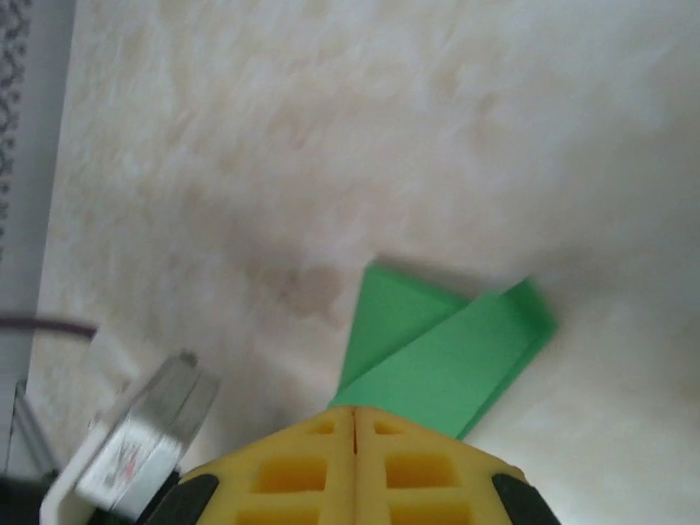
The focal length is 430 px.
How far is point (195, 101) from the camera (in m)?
0.302
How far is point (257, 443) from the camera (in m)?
0.074
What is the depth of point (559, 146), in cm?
13.6
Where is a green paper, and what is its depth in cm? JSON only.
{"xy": [431, 358], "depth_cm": 15.6}
